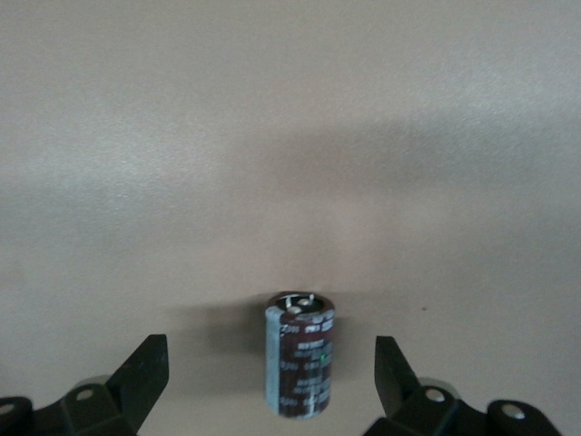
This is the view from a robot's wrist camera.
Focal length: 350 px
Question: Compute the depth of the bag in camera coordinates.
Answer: This photo doesn't show any bag.

Question: Tell me the distance between the camera and the surface at [82, 190].
Answer: Looks like 16.0 centimeters.

